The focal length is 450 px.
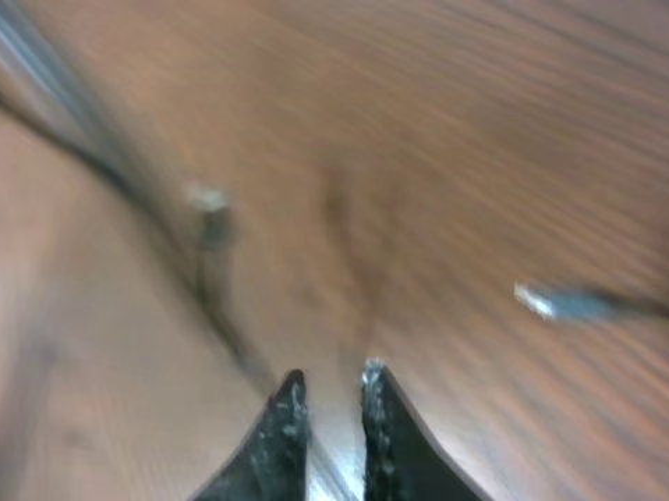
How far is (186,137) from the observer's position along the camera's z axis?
392mm

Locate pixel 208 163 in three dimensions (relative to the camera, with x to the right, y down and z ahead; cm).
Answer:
(-10.2, -7.0, 36.2)

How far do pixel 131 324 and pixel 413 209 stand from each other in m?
0.24

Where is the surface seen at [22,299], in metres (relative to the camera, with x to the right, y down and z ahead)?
(-0.324, 0.051, 0.459)

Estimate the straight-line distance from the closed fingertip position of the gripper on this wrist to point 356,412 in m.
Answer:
0.14

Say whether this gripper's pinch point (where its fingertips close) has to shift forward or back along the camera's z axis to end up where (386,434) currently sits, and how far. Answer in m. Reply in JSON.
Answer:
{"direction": "back", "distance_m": 0.029}

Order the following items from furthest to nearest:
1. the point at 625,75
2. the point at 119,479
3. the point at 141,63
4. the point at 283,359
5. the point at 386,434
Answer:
the point at 141,63 > the point at 119,479 > the point at 283,359 > the point at 625,75 > the point at 386,434

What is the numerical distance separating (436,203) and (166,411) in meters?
0.22

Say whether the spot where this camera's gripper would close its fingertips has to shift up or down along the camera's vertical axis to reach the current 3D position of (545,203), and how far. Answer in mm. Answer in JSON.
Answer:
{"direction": "up", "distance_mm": 56}

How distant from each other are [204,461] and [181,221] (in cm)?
17.9

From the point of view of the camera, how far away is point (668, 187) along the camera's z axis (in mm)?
189

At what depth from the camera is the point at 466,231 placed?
0.23 m

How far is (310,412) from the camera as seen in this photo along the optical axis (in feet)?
0.82

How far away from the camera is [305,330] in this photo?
0.859 feet

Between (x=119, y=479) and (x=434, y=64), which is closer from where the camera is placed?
(x=434, y=64)

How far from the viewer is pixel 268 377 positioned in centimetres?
26.5

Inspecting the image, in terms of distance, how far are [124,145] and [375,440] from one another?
0.46 meters

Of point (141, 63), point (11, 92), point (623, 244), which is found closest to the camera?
point (623, 244)

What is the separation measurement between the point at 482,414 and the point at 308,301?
11.3 centimetres

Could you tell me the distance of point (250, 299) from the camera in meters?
0.29

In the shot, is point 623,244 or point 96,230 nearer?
point 623,244

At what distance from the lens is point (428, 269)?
0.23 m

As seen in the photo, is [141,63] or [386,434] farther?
[141,63]

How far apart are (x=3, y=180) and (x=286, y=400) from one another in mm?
691

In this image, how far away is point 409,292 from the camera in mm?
236

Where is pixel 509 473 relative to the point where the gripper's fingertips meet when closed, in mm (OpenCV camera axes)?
(74, 58, 92)

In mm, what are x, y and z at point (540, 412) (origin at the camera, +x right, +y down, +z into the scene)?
(85, 67, 188)
